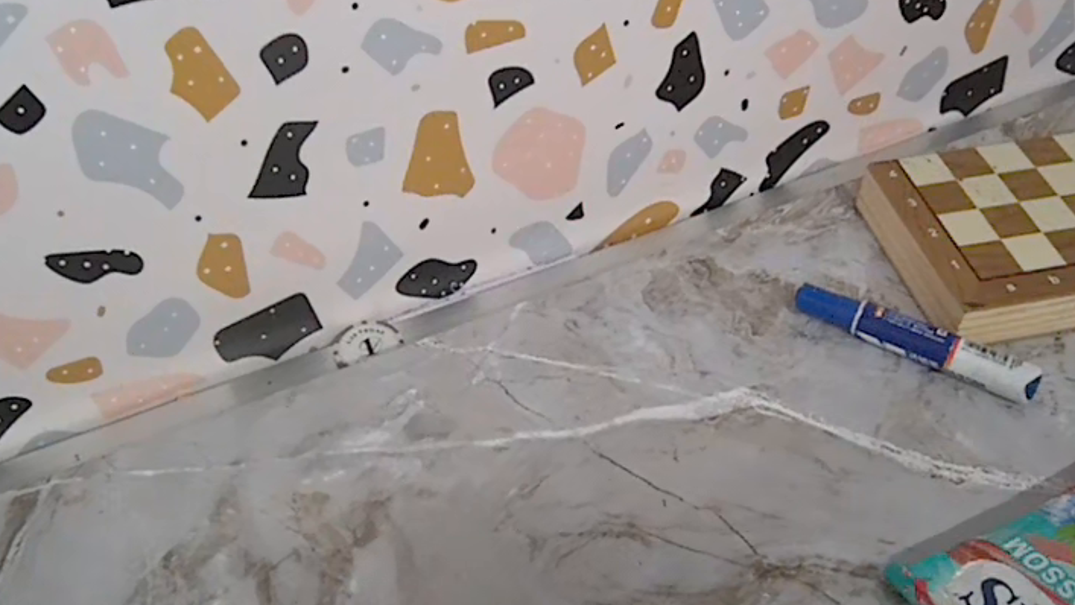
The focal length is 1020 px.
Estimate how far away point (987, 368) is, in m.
0.527
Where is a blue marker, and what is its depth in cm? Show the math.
Position in the image: (940, 350)
Opposite edges: (797, 293), (1037, 389)
Size in the image = √((1037 − 797)² + (389 − 293)²) = 258 px
Real size ≈ 12.9 cm
Depth = focal length × real size / size in the image = 1020 × 12.9 / 258 = 51.0 cm
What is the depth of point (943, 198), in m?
0.588
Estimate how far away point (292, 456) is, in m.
0.511
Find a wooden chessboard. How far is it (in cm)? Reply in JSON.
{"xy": [1072, 230], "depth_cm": 57.2}
